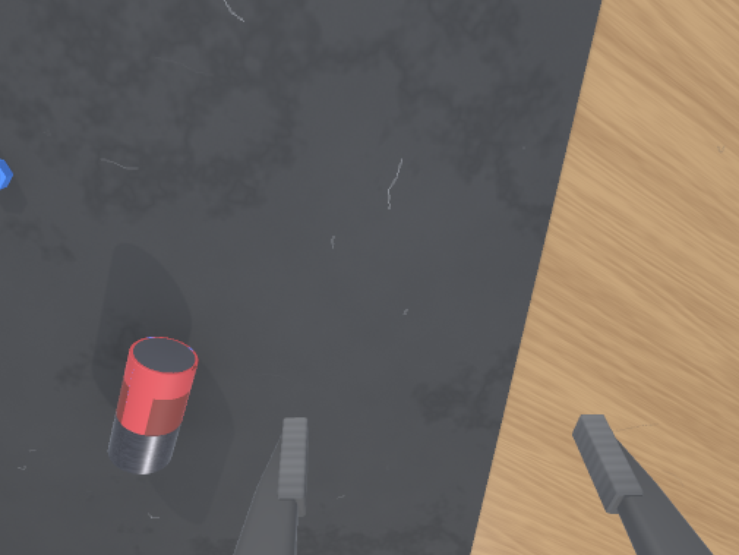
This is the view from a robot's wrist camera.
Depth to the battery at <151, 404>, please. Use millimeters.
189 millimeters
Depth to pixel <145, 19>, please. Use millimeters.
166 millimeters
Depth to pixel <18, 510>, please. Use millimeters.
234 millimeters
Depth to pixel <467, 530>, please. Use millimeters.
262 millimeters
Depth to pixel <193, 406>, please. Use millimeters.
221 millimeters
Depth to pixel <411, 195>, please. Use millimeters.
195 millimeters
